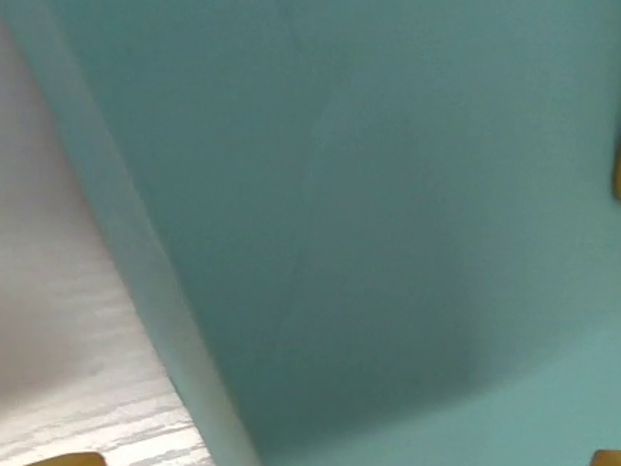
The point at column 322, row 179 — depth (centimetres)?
7.7 centimetres

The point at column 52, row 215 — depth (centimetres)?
10.2 centimetres

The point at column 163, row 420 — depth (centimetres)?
11.9 centimetres

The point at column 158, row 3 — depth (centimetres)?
6.4 centimetres

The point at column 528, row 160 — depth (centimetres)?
9.2 centimetres

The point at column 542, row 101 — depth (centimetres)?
9.1 centimetres

